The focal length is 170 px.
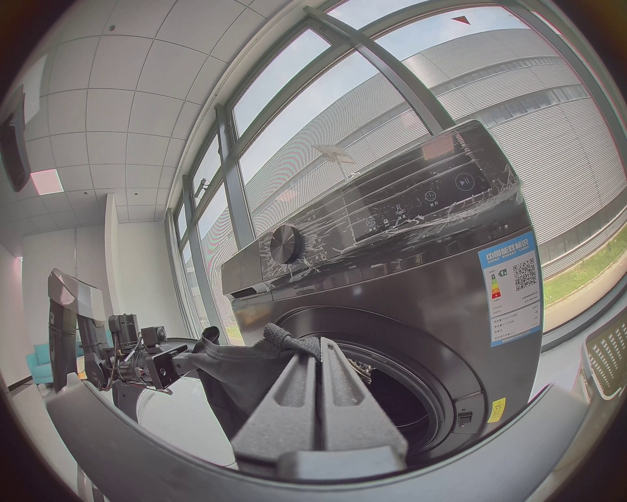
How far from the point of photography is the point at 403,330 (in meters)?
0.179

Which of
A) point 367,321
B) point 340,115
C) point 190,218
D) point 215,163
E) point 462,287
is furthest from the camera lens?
point 190,218

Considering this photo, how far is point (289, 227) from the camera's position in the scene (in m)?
0.246

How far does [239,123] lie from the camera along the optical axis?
1.463 metres

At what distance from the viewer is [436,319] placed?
152 millimetres

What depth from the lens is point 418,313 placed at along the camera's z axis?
0.534 ft

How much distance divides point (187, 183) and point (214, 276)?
5.758 ft

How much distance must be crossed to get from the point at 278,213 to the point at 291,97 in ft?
3.117

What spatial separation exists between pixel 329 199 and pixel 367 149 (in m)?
0.817

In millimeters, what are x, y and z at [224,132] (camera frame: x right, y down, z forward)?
(-984, -1306, 1503)

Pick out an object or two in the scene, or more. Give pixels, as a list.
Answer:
- garment (252, 366)
- drum (398, 398)

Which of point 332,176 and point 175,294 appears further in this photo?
point 175,294

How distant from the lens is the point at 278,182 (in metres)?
1.244

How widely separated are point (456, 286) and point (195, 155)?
323.0 cm

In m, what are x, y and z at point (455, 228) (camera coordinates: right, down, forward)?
(0.134, -0.021, 0.132)

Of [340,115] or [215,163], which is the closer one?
[340,115]

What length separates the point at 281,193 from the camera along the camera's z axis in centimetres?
123.8

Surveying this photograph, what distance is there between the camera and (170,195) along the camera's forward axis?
2.638 meters
